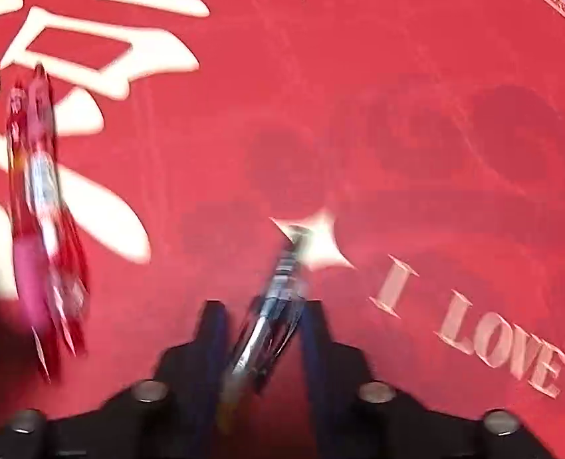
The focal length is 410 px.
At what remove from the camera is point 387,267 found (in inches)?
5.51

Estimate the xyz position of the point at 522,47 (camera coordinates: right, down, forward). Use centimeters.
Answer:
(14.5, -10.6, 19.6)

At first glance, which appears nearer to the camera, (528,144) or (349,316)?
(349,316)

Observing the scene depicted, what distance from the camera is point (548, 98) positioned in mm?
181

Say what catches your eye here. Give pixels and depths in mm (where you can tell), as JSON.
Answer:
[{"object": "dark clear-barrelled pen", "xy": [270, 320]}, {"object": "round red mat", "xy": [460, 87], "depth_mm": 177}]

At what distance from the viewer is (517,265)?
14.2 centimetres

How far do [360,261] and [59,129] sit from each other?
0.454 ft

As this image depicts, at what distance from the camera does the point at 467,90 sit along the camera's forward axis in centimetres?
17.7

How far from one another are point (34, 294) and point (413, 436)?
0.408 feet

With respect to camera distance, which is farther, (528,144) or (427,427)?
(528,144)

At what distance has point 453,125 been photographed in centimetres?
16.7

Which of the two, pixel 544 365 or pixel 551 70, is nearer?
pixel 544 365

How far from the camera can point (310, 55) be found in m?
0.180

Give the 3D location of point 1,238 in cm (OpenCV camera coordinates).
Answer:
(-11.3, 0.5, 13.7)

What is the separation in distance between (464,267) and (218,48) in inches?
5.73

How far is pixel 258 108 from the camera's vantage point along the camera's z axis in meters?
0.165

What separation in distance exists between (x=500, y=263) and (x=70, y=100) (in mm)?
198

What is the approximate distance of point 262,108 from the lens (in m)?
0.165
